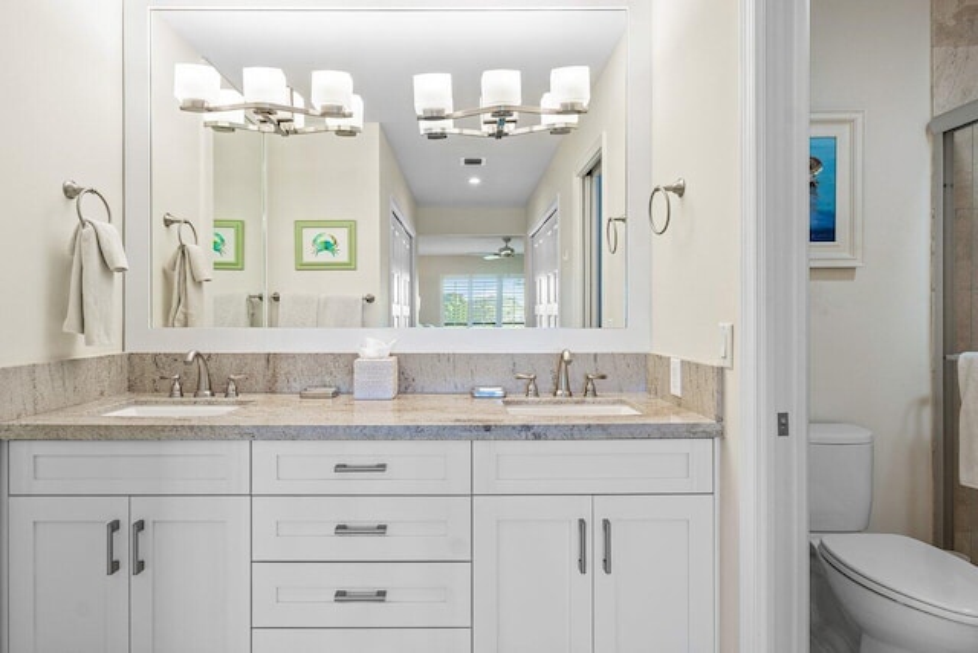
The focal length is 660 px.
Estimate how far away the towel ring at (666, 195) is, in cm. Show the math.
Edge pixels: (681, 178), (655, 234)
Real size ≈ 19.7 cm
Size in the image = √((681 − 655)² + (234 − 178)²) = 62 px
Distance from the camera = focal length × real size ÷ size in the image = 660 × 19.7 ÷ 62 = 209.7 cm
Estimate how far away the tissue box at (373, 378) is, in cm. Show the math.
Edge pixels: (352, 378), (399, 378)
Real size ≈ 15.4 cm
Size in the image = 399 − 352 = 47 px
Distance from the camera = focal length × real size ÷ size in the image = 660 × 15.4 ÷ 47 = 216.3 cm
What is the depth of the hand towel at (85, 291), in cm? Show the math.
Edge pixels: (97, 232), (84, 342)
Real size ≈ 32.5 cm
Size in the image = √((97 − 84)² + (342 − 232)²) = 111 px
Distance from the camera = focal length × real size ÷ size in the image = 660 × 32.5 ÷ 111 = 193.2 cm
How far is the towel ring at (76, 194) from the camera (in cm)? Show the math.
Edge pixels: (62, 183), (111, 212)
Real size ≈ 17.3 cm
Size in the image = √((111 − 62)² + (212 − 183)²) = 57 px
Distance from the camera = focal length × real size ÷ size in the image = 660 × 17.3 ÷ 57 = 200.3 cm
